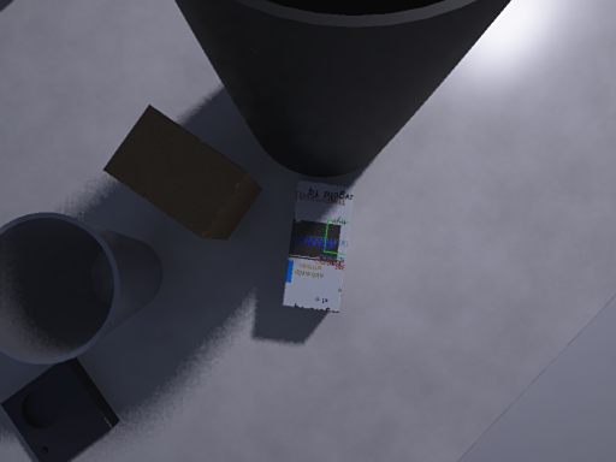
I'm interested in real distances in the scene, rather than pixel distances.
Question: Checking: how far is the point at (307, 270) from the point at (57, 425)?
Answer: about 21.9 centimetres

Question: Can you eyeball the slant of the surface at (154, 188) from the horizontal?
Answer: about 0 degrees

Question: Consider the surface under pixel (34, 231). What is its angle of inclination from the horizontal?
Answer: about 82 degrees

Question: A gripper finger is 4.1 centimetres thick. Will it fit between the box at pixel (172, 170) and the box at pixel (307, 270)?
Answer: no

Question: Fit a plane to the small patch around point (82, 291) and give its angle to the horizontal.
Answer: about 82 degrees

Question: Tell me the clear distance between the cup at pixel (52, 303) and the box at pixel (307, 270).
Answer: about 9.1 centimetres

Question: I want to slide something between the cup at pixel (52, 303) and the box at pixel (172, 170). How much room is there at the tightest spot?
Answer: about 2.8 centimetres

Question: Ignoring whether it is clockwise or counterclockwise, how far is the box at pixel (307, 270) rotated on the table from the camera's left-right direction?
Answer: about 83 degrees

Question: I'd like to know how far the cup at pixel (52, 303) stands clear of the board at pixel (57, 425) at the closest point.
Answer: about 4.2 centimetres

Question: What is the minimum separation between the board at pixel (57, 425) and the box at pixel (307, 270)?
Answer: about 15.8 centimetres

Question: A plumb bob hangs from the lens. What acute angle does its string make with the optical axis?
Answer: about 2 degrees

